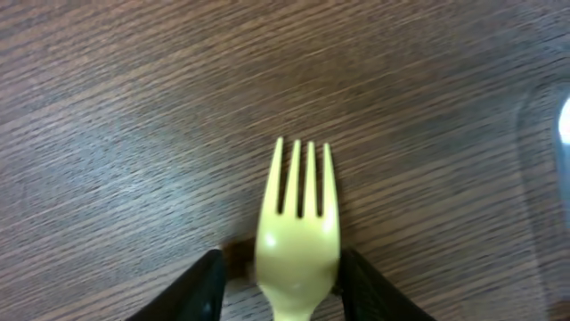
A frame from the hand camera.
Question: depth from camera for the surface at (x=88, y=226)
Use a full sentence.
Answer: Seen from the camera, the surface at (x=88, y=226) lies at a depth of 107 millimetres.

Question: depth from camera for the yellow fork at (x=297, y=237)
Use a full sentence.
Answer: Seen from the camera, the yellow fork at (x=297, y=237) lies at a depth of 93 millimetres.

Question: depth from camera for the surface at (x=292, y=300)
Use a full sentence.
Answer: Seen from the camera, the surface at (x=292, y=300) lies at a depth of 94 millimetres.

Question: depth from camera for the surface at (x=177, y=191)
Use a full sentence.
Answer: Seen from the camera, the surface at (x=177, y=191) lies at a depth of 105 millimetres.

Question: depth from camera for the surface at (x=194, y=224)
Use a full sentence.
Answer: Seen from the camera, the surface at (x=194, y=224) lies at a depth of 105 millimetres.

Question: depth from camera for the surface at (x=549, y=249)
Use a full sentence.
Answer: Seen from the camera, the surface at (x=549, y=249) lies at a depth of 99 millimetres.

